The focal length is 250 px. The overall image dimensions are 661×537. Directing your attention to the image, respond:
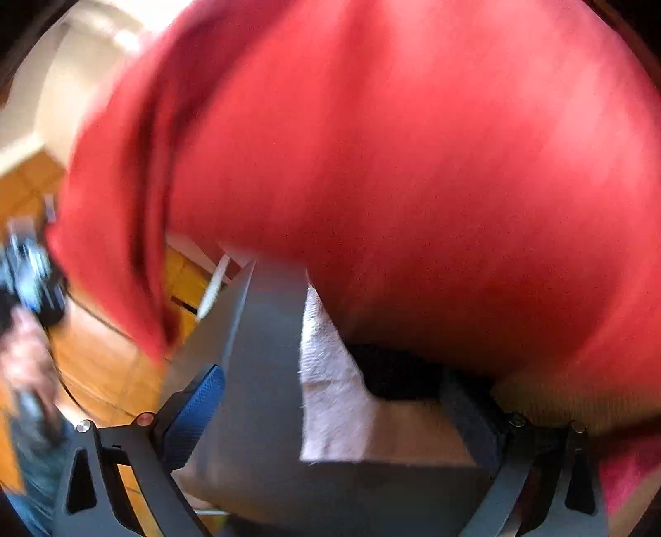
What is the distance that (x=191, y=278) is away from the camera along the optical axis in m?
1.582

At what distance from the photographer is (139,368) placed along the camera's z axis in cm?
116.3
